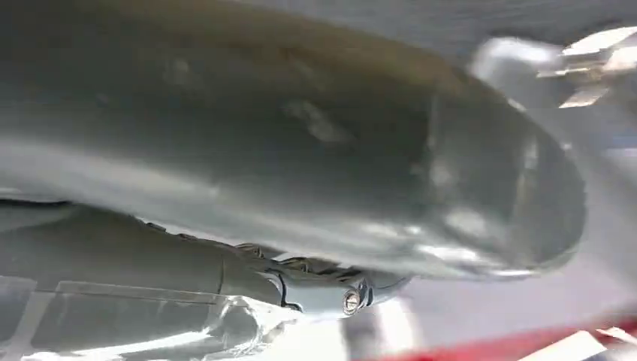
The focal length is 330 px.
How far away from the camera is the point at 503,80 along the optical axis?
1101 millimetres

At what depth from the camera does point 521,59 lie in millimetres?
1118

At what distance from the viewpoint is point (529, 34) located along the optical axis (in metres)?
1.051

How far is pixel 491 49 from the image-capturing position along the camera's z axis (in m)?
1.054

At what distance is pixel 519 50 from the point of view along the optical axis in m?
1.089

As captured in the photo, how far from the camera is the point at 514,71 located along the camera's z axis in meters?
1.129

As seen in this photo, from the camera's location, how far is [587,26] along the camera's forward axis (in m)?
1.084

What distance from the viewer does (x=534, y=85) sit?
3.693 feet

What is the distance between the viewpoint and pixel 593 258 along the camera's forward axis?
738 mm
